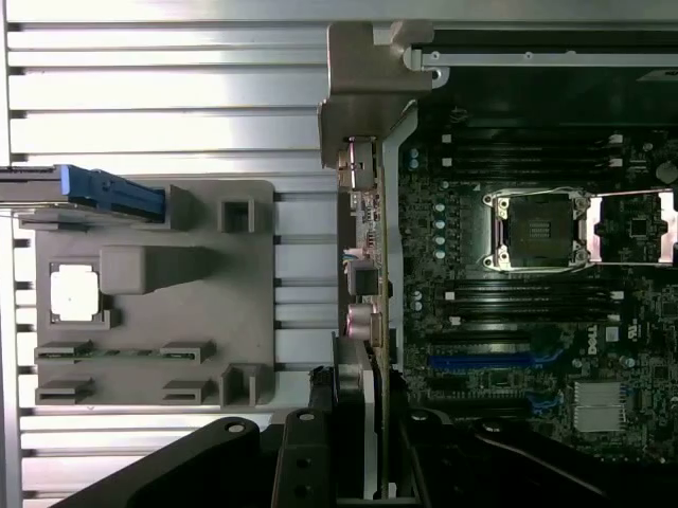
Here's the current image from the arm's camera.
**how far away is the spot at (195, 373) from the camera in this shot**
Close to 38.2 cm.

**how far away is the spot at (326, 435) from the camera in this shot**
Close to 9.7 cm.

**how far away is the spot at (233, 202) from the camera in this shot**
Close to 34.5 cm.

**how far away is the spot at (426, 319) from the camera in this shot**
Close to 37.3 cm.

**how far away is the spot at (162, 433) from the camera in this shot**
Close to 39.2 cm.

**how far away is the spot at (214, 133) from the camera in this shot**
Close to 38.5 cm.

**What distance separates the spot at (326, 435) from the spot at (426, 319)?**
About 28.8 cm, straight-line.

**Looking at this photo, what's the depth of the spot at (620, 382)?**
It's roughly 37.2 cm from the lens.

